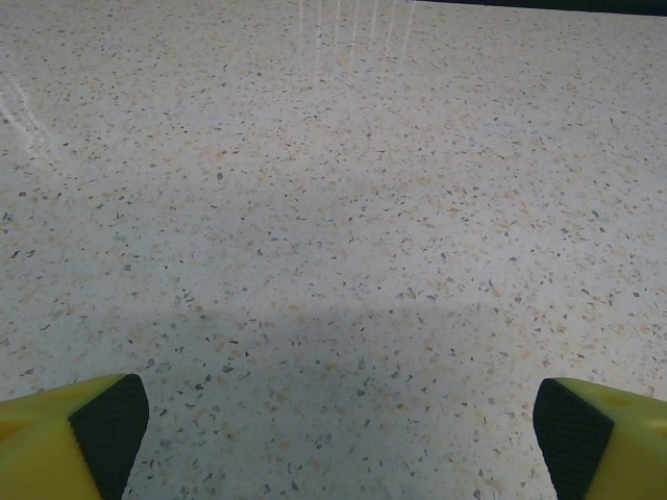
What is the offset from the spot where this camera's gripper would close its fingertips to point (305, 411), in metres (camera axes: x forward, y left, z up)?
(0.060, 0.012, -0.027)

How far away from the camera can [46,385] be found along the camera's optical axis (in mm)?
152

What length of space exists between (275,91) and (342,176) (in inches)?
3.67

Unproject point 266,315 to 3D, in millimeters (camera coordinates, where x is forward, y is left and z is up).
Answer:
(176, 29, -28)

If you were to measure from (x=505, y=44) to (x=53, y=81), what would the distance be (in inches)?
13.66

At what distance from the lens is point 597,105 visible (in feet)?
0.963

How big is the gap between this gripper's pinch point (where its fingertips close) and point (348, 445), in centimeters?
6.6

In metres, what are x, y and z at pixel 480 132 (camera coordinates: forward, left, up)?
(0.264, -0.096, 0.076)

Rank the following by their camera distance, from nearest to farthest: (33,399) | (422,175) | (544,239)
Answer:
(33,399) → (544,239) → (422,175)

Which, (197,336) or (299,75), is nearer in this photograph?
(197,336)

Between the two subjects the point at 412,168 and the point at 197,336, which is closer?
the point at 197,336

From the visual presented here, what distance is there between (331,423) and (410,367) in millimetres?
39

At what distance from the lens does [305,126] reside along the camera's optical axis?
256 mm

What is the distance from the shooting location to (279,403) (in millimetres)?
154

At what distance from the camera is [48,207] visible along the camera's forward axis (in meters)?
0.204

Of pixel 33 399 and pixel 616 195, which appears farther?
pixel 616 195

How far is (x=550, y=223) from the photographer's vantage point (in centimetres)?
22.0

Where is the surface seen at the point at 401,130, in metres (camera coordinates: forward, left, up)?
(0.259, -0.044, 0.076)

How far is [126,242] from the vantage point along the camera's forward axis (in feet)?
0.638

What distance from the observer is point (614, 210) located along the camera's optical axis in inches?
9.03

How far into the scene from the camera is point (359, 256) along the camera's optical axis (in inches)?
7.80

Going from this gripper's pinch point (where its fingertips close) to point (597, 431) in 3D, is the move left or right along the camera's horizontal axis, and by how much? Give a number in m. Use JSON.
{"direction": "right", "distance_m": 0.046}

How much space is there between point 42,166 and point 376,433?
22.2 cm

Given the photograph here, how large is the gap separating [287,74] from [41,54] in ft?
0.577

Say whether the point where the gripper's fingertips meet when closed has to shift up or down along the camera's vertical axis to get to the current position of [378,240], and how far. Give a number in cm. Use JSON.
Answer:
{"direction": "up", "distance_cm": 3.9}

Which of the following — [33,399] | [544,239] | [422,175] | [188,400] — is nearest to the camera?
[33,399]

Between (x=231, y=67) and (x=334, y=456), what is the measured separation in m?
0.265
